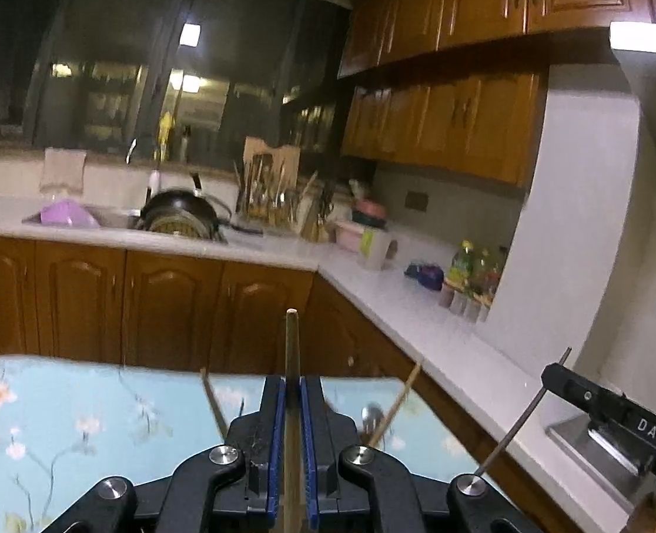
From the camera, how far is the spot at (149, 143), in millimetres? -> approx. 1482 millimetres
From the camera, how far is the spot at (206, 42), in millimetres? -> approx. 1568 millimetres
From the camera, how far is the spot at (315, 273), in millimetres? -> approx. 1385 millimetres
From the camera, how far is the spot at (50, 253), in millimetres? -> approx. 973 millimetres
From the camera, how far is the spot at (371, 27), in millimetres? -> approx. 1494 millimetres
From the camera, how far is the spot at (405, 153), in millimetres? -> approx. 1407 millimetres
